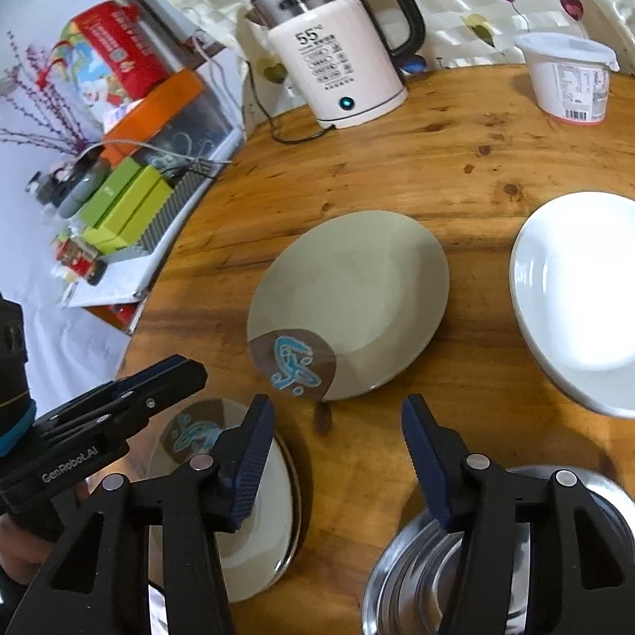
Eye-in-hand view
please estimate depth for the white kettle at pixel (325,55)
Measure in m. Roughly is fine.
0.27
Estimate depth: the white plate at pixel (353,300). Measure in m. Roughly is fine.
0.21
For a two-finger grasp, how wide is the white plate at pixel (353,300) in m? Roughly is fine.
0.14
